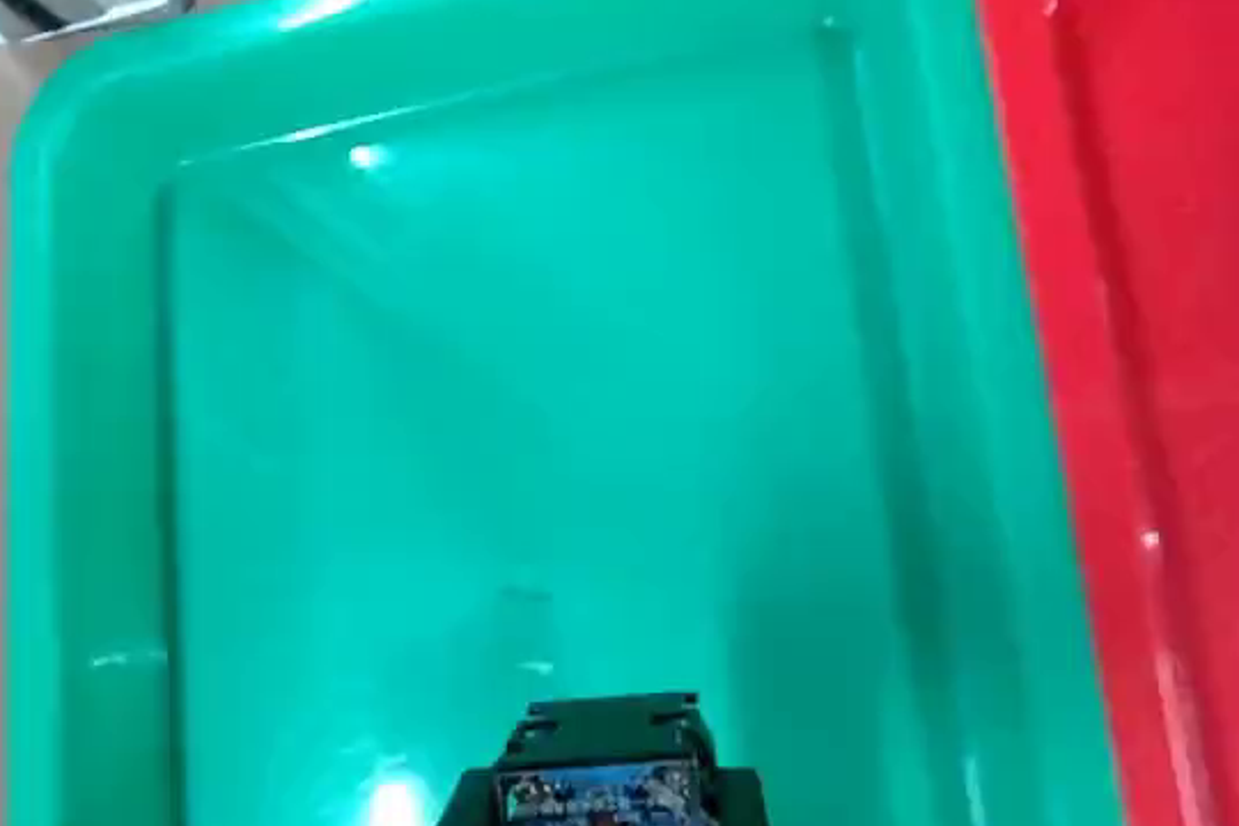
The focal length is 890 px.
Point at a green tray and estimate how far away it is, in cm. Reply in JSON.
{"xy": [517, 320], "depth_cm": 24.7}
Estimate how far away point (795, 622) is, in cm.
22.2
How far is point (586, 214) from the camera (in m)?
0.247
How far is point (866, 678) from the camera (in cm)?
21.7
